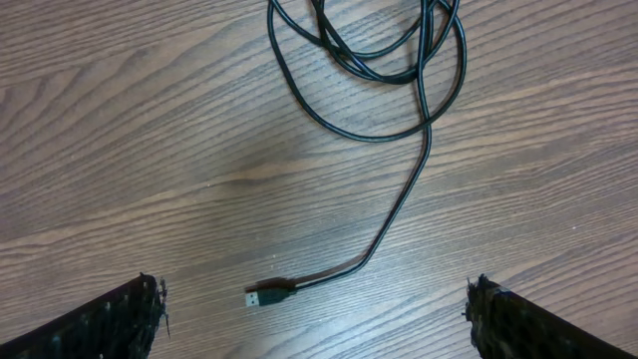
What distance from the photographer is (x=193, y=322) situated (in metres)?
0.311

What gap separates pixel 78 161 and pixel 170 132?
0.280 ft

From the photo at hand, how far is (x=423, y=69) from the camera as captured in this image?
277 mm

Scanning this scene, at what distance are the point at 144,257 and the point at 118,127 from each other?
0.119 meters

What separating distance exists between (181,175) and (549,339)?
0.278m

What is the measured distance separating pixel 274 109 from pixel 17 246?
0.264m

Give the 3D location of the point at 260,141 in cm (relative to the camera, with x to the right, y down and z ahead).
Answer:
(-5.2, -3.4, 28.1)

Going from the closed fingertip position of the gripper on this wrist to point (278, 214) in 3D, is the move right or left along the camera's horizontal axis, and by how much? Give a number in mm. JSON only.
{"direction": "left", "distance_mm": 37}

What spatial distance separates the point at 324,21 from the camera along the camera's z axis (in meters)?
0.257

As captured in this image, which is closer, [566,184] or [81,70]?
[81,70]

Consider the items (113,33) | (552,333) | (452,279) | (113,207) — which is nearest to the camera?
(552,333)

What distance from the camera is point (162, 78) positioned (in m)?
0.268

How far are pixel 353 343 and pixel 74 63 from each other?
0.356 meters

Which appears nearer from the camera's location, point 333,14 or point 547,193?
point 333,14

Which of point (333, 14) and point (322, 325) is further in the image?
point (322, 325)

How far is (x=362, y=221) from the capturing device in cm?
29.9

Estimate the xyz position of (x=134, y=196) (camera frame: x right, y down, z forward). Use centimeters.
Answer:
(-16.5, 1.4, 28.6)

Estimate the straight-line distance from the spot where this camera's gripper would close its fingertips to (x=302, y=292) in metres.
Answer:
0.228

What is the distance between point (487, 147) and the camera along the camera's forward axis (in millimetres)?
291

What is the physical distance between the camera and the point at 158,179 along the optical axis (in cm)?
28.4

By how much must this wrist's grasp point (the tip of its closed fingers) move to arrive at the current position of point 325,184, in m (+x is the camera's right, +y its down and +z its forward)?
(0.006, -0.030, 0.196)

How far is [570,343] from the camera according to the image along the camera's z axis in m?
0.061

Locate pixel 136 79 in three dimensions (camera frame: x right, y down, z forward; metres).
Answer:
(-0.154, -0.084, 0.268)

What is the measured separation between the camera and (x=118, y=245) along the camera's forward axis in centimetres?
29.3

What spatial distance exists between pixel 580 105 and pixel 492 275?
0.176m

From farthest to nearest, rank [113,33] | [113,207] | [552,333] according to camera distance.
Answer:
[113,207], [113,33], [552,333]

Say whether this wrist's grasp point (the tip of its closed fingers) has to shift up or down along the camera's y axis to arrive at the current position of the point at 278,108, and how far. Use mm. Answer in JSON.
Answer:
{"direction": "up", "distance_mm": 96}
